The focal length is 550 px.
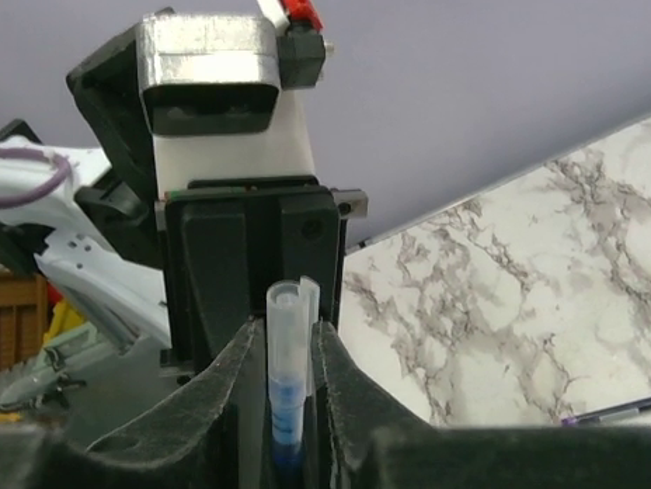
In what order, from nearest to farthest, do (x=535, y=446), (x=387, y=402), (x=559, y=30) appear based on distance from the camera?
1. (x=535, y=446)
2. (x=387, y=402)
3. (x=559, y=30)

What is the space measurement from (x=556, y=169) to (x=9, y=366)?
209.2 cm

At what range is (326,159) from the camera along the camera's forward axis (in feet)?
2.36

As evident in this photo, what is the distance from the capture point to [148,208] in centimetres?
29.5

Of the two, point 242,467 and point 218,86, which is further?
point 218,86

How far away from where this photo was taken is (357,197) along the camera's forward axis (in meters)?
0.21

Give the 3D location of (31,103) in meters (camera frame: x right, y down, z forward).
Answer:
(-0.334, -0.160, 0.616)

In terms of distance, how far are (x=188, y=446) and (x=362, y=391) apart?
3.5cm

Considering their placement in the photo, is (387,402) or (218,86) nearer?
(387,402)

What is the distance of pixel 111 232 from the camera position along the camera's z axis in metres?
0.33

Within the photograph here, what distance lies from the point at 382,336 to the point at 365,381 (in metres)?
0.53

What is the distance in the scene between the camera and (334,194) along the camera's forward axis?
0.21 meters

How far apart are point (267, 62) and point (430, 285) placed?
0.51 metres

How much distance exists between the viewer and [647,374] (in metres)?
0.46

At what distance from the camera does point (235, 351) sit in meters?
0.12

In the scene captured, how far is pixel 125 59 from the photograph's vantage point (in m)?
0.23

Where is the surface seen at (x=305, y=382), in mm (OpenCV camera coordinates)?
(-6, 40, 159)
